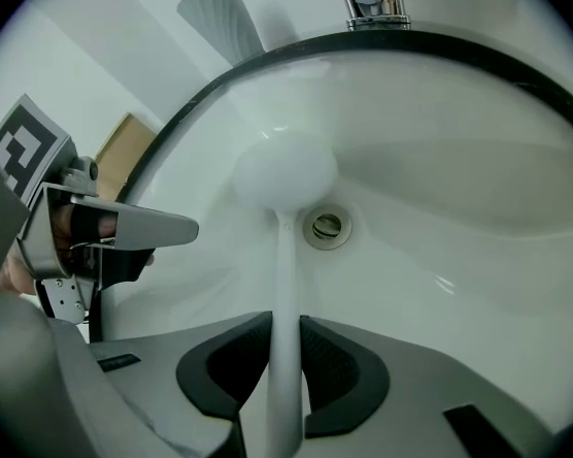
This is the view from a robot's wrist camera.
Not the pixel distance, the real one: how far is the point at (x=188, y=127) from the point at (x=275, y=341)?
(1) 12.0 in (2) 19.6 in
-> 1
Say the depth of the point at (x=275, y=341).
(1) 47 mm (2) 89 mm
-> 2
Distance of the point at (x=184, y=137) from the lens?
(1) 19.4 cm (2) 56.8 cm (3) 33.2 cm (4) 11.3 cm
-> 1
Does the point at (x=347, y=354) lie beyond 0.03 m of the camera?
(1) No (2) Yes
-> 2
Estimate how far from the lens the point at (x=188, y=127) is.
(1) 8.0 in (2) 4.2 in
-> 1
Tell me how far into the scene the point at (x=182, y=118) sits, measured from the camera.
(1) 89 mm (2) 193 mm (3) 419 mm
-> 2
